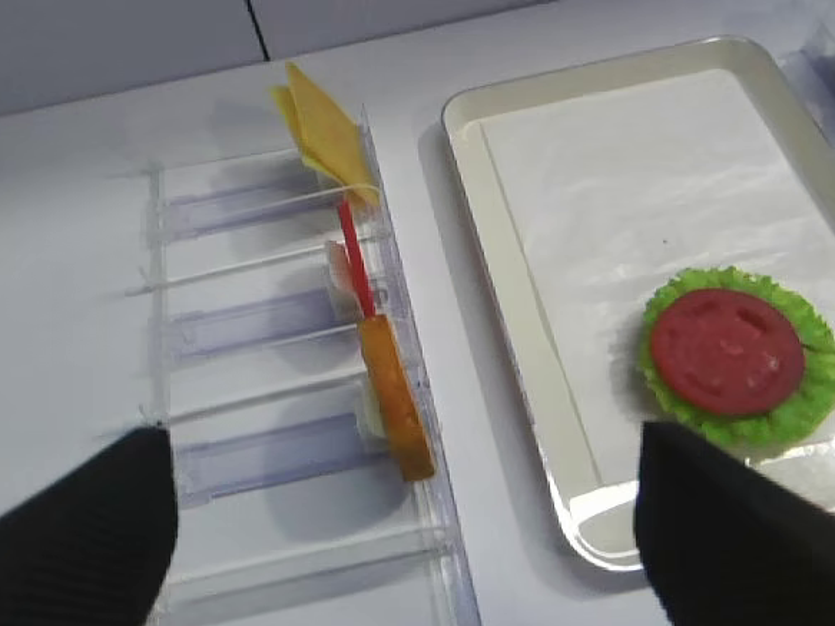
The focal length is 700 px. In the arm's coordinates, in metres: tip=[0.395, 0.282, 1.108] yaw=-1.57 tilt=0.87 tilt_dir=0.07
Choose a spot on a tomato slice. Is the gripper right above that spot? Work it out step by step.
Tomato slice: at (725, 350)
Going straight down, the gripper lands at: (443, 624)
Offset right in the image ≈ 0.171 m
Offset up in the image ≈ 0.142 m
Image right, in the arm's axes = (cos(yaw), sin(yaw)) = (cos(-1.57), sin(-1.57)) = (0.001, -1.000)
Image up, in the arm's axes = (-sin(yaw), cos(yaw)) = (1.000, 0.001)
Move = offset right · image right + offset up · image up = 0.171 · (0.001, -1.000) + 0.142 · (1.000, 0.001) = (0.142, -0.171) m
Goal = tip + move = (0.395, 0.282) + (0.142, -0.171) = (0.537, 0.111) m
Distance to move = √(0.142² + (-0.171)²) = 0.222 m
Lined up (within 0.02 m)? 0.222 ≥ 0.02, so no
